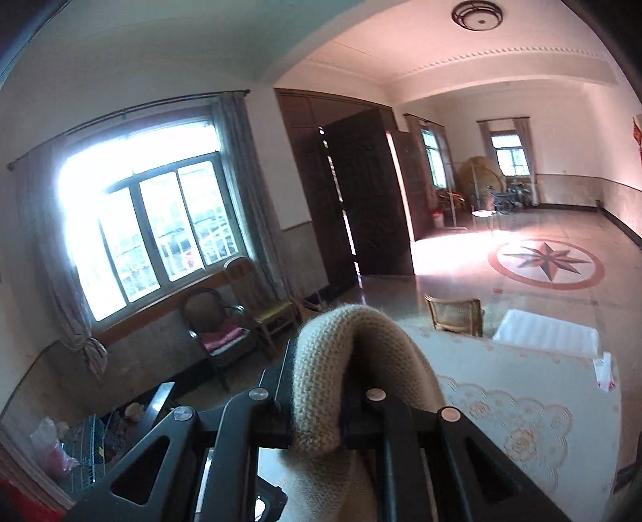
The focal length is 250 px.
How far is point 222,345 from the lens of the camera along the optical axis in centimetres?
200.8

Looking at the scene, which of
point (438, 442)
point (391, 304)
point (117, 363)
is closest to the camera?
point (438, 442)

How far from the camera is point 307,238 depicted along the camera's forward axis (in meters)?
3.104

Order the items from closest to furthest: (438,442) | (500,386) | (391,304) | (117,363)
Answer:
(438,442), (500,386), (117,363), (391,304)

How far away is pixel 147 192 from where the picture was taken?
1897mm

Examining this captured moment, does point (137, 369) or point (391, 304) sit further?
point (391, 304)

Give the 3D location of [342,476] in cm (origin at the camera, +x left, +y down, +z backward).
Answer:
(-1.0, 7.3, -7.1)

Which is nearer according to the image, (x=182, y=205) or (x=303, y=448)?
(x=303, y=448)

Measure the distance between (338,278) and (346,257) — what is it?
1.107ft

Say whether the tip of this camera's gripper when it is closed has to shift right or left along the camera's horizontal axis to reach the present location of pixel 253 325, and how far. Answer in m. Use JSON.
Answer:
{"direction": "left", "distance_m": 0.600}

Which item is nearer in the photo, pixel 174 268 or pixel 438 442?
pixel 438 442

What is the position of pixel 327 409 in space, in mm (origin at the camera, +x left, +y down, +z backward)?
(-4, 42, -73)

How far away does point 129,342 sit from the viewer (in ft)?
5.944

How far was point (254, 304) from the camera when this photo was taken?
2647 mm

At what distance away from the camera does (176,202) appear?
2119 millimetres

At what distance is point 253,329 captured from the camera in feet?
7.566

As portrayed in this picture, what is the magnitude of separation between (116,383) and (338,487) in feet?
8.890

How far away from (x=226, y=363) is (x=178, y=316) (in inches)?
26.05

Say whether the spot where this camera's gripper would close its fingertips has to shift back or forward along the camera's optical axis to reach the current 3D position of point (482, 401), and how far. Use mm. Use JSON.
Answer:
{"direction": "forward", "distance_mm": 245}

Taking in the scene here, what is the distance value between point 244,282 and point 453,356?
7.677 ft

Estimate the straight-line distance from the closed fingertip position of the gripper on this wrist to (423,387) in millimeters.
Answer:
59

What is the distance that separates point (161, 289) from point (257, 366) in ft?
3.962

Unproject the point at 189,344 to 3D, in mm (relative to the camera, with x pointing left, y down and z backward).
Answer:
(1269, 641, -2196)

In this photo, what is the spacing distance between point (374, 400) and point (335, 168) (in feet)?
11.681

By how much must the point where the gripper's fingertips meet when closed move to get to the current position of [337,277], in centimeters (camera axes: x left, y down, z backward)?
(-30.2, -8.7, -337.5)

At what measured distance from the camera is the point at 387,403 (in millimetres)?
75

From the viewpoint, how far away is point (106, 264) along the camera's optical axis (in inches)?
66.75
